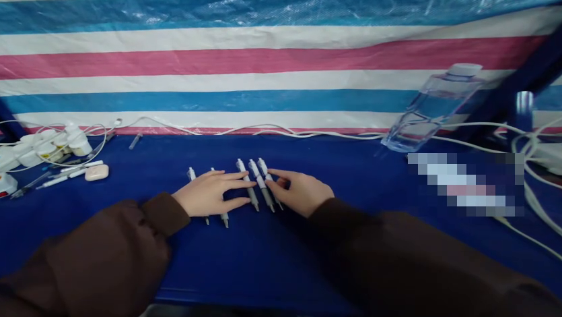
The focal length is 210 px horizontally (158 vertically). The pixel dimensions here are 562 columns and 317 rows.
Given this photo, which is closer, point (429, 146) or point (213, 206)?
point (213, 206)

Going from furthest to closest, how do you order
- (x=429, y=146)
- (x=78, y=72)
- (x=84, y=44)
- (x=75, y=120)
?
(x=429, y=146) → (x=75, y=120) → (x=78, y=72) → (x=84, y=44)

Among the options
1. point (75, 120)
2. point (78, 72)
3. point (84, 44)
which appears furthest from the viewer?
point (75, 120)

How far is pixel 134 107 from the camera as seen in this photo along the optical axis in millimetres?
465

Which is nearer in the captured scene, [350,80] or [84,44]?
[84,44]

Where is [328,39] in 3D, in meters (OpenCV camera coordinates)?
(0.096, -0.301, 0.430)

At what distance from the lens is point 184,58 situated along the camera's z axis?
402 millimetres

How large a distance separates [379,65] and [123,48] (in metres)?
0.56

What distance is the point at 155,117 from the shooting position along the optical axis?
19.54 inches

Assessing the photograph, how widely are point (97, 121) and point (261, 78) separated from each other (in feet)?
1.54

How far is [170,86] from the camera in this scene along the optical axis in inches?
17.17

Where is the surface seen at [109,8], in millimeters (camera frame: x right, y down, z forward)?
(-310, -383, 268)

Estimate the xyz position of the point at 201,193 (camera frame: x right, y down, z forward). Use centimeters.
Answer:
(-11.3, 7.2, 31.9)

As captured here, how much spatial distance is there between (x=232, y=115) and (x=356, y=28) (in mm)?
338

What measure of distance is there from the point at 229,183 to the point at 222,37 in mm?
385

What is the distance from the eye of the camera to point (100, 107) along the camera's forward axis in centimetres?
43.0

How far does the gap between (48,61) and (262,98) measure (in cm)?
53.0

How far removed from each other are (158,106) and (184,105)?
0.07 m

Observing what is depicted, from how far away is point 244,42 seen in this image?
40.2cm

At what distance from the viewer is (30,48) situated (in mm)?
252

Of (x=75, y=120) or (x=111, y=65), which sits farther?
(x=75, y=120)

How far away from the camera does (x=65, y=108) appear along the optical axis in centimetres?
39.1

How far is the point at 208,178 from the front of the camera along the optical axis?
34.1cm
